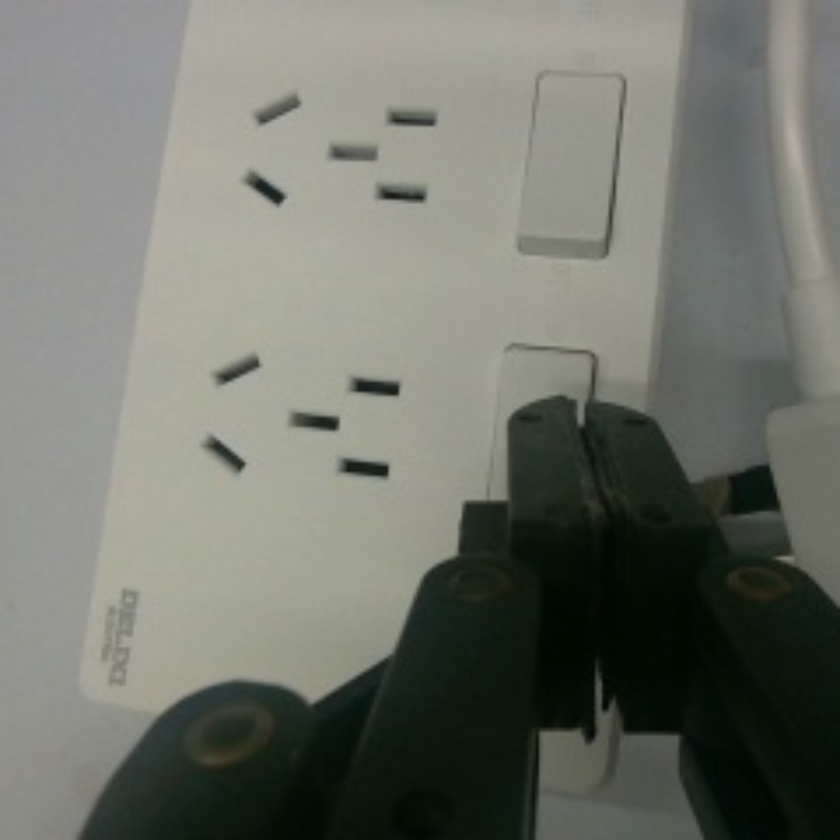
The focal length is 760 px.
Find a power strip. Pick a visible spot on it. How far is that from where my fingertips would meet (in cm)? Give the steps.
Where the fingertips would meet: at (569, 463), depth ≈ 11.2 cm
Power strip: at (404, 267), depth ≈ 11.9 cm
Forward = object depth - fingertip depth = 11.9 - 11.2 = 0.7 cm
Right of the fingertips ≈ -2.5 cm
Down from the fingertips ≈ -3.0 cm
Straight-line distance = sqrt(forward^2 + right^2 + down^2) = sqrt(0.7^2 + (-2.5)^2 + (-3.0)^2) = 4.0 cm
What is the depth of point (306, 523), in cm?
11.7
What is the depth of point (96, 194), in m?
0.157
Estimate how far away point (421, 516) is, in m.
0.115
